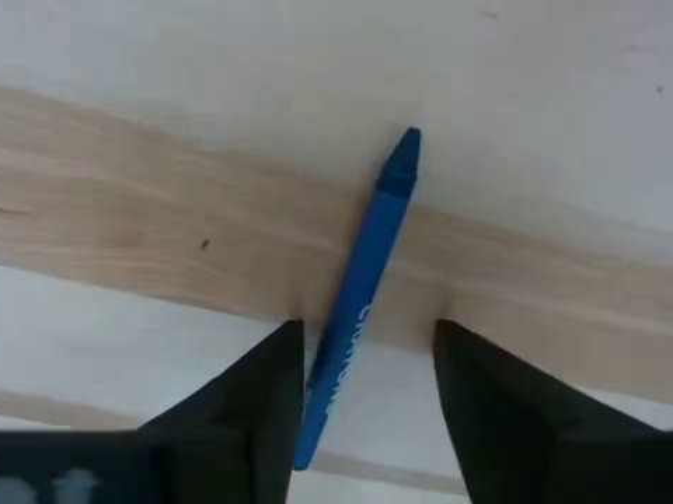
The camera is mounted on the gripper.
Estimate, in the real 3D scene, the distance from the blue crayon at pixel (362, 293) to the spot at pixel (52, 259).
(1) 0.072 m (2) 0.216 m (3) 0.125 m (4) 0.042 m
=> (1)
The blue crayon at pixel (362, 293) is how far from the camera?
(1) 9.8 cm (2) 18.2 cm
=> (1)
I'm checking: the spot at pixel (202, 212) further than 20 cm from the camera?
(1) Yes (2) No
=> (2)
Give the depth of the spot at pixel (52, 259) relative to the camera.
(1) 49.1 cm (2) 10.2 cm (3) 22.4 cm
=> (2)
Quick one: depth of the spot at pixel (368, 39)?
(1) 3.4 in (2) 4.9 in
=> (1)
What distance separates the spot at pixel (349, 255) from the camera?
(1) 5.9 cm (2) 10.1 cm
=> (2)
